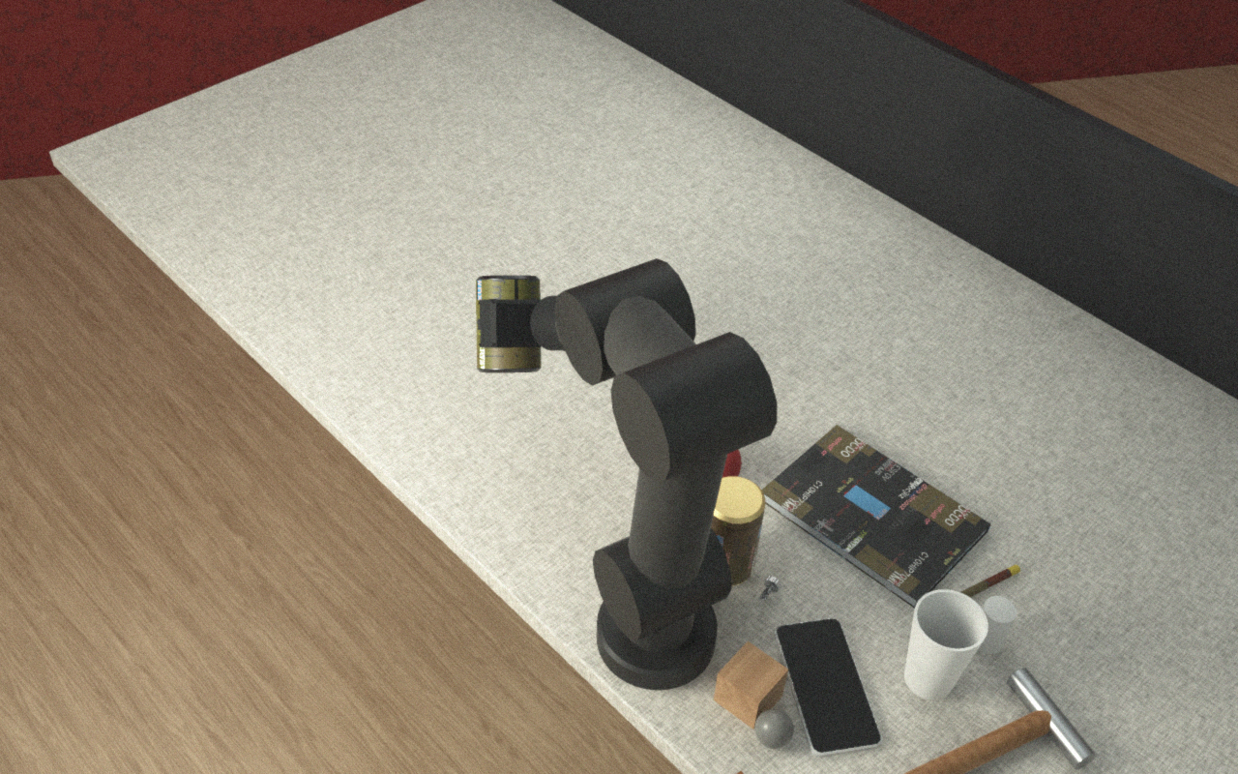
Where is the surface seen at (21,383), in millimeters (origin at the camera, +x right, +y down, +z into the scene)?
(-1359, -8, 2889)

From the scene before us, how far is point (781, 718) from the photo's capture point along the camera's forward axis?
1284mm

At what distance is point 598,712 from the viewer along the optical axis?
92.33 inches

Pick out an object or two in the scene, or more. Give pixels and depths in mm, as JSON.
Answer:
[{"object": "hammer", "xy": [1017, 733], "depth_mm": 1296}, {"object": "cup", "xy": [948, 629], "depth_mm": 1344}]

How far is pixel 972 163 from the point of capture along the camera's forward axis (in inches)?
71.53

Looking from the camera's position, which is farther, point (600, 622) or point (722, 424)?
point (600, 622)

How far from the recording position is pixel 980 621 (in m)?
1.298

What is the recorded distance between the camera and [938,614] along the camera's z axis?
1334 mm

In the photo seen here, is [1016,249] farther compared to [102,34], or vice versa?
[102,34]

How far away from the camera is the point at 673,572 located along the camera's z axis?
48.46 inches

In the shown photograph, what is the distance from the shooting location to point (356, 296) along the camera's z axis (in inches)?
69.72

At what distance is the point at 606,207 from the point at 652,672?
0.834 m

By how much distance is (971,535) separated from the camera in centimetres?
148.7

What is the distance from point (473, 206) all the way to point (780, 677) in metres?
0.926

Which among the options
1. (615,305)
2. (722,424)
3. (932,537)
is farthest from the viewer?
(932,537)

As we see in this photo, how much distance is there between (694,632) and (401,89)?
118.1 cm

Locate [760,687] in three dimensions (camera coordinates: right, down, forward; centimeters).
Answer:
(14.4, 30.6, 129.4)

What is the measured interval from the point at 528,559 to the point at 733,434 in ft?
1.545
